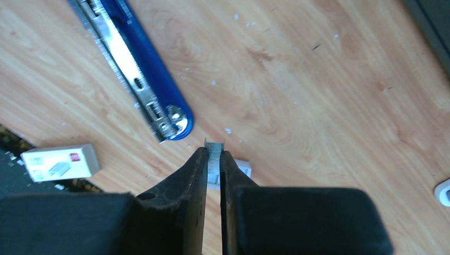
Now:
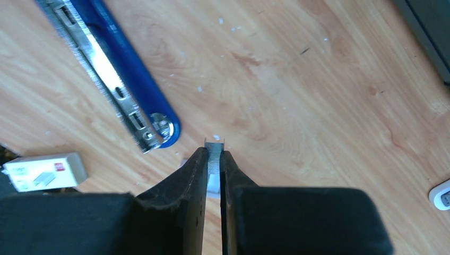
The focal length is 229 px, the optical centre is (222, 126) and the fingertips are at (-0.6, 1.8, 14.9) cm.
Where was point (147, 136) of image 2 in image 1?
[162, 127]
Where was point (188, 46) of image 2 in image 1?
[203, 40]
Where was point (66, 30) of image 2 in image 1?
[89, 22]
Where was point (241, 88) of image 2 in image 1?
[253, 82]
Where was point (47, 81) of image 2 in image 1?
[66, 72]
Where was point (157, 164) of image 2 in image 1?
[169, 157]
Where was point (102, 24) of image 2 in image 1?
[123, 17]
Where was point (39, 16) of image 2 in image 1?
[62, 10]
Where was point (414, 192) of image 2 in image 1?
[419, 188]
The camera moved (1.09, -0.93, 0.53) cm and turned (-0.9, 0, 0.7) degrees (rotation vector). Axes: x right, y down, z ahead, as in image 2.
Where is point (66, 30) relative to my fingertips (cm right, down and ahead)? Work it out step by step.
Match in image 1: (89, 22)
Lens distortion: small
Corrected for the turn = (89, 22) rotated by (0.9, 0, -0.7) degrees = (87, 19)
Disparity in x = 87 - 66 = 21 px
Pixels from centre = 87 - 222 = -135 px
Depth = (focal length * move right - pixels from centre * move ahead) / disparity = (229 * 1.09 - (-135) * 0.53) / 21 = (249.61 - (-71.55)) / 21 = 321.16 / 21 = 15.3 cm
Right of the camera: about -10.6 cm
Down from the camera: about -6.5 cm
From the fingertips = (right, down, depth) - fingertips = (-10.6, -6.5, 15.3) - (-0.6, 1.8, 14.9) = (-10.0, -8.3, 0.4) cm
Would the fingertips close on that exact spot? no
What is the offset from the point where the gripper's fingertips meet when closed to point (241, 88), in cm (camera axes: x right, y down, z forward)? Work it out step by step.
Match in image 1: (253, 82)
Lens distortion: small
Corrected for the turn = (253, 82) rotated by (0.9, 0, -0.7) degrees = (253, 78)
Disparity in x = 253 - 241 = 12 px
Pixels from centre = 253 - 222 = 31 px
Depth = (focal length * move right - pixels from centre * move ahead) / disparity = (229 * 1.09 - 31 * 0.53) / 12 = (249.61 - 16.43) / 12 = 233.18 / 12 = 19.4 cm
Right of the camera = (x - centre x) * depth / focal length = (241 - 222) * 19.4 / 229 = 1.6 cm
Down from the camera = (y - centre y) * depth / focal length = (88 - 126) * 19.4 / 229 = -3.2 cm
From the fingertips = (right, down, depth) - fingertips = (1.6, -3.2, 19.4) - (-0.6, 1.8, 14.9) = (2.2, -5.0, 4.5) cm
Would the fingertips close on that exact spot? no
